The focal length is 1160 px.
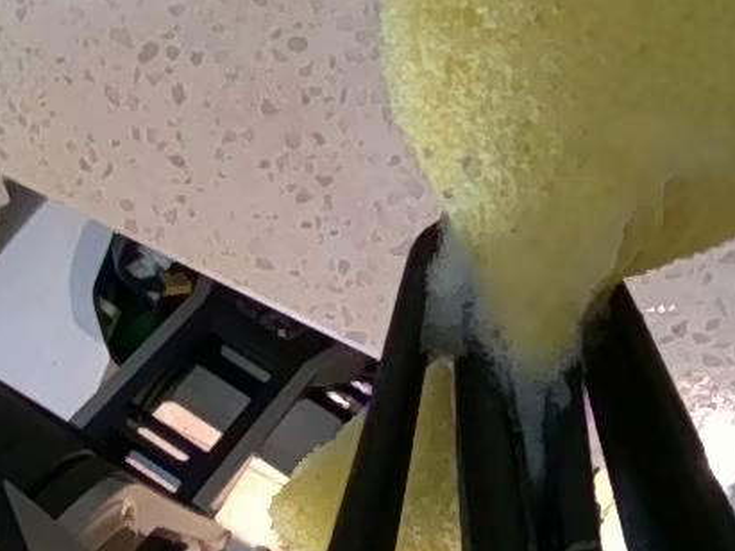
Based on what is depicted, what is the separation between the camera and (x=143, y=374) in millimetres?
927

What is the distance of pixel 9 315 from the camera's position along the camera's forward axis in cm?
112.1

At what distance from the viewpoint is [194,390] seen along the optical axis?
974 millimetres

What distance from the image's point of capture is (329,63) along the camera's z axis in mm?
234

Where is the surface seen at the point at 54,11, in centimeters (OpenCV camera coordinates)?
(-6.7, -5.7, 25.2)

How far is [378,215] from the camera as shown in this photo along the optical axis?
0.241m

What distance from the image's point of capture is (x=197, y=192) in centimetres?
25.5

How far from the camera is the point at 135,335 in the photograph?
1.077 m

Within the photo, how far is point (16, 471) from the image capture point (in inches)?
17.29

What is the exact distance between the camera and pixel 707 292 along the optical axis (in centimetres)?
22.0
